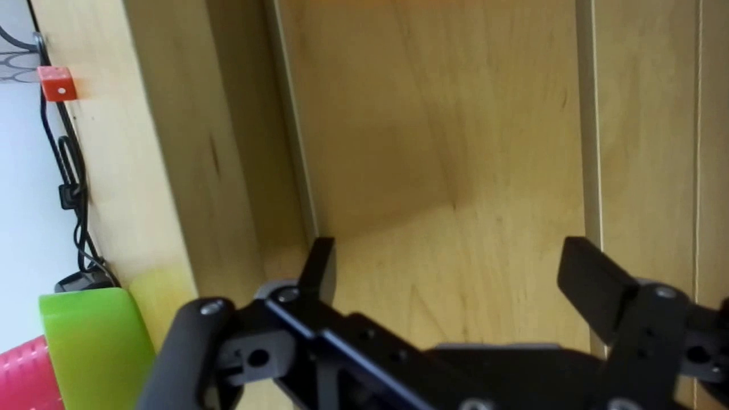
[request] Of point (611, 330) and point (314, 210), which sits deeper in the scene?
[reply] Point (314, 210)
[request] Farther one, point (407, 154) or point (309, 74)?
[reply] Point (407, 154)
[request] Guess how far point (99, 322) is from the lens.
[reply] ~25.9 centimetres
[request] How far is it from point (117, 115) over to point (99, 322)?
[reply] ~16.4 centimetres
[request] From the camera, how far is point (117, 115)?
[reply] ~15.6 centimetres
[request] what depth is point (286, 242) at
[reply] ~14.7 centimetres
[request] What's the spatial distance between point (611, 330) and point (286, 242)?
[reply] ~10.8 centimetres
